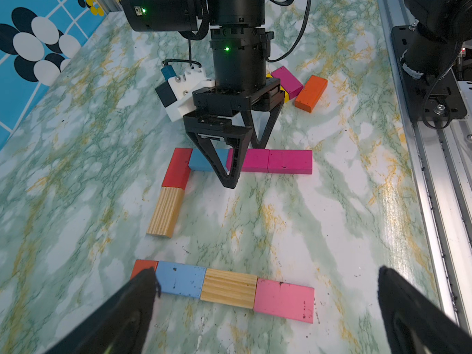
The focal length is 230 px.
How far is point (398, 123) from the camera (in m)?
0.335
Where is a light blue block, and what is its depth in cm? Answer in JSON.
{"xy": [181, 279], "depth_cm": 25.8}
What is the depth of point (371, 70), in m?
0.395
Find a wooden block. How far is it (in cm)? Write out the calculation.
Pixel: (229, 287)
Opposite edges: (203, 283), (255, 292)
Span in the image = √((255 − 203)² + (292 − 283)²) = 53 px
Actual span ≈ 5.8 cm
Depth = focal length × actual span ÷ span in the image = 230 × 5.8 ÷ 53 = 25.2 cm
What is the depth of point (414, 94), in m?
0.344
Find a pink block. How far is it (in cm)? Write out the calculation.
Pixel: (286, 301)
Opposite edges: (255, 295), (313, 306)
Span in the image = √((313 − 255)² + (306 − 295)²) = 59 px
Actual span ≈ 5.9 cm
Depth = focal length × actual span ÷ span in the image = 230 × 5.9 ÷ 59 = 23.0 cm
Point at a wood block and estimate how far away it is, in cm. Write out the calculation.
Pixel: (309, 96)
Opposite edges: (301, 109), (320, 77)
Span in the image = √((320 − 301)² + (109 − 77)²) = 37 px
Actual span ≈ 6.3 cm
Depth = focal length × actual span ÷ span in the image = 230 × 6.3 ÷ 37 = 39.2 cm
